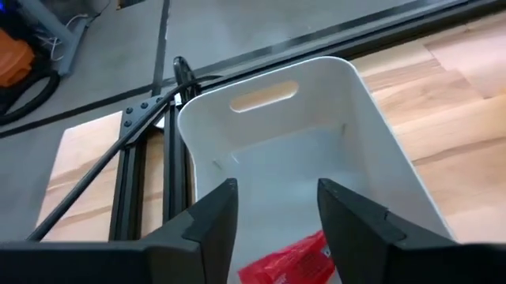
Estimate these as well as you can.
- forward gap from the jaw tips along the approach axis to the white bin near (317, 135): 5.5 in.
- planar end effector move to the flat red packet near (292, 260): Right 0.7 in, then down 3.6 in.
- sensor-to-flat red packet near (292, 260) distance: 7.5 in.
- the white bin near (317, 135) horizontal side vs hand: Right.
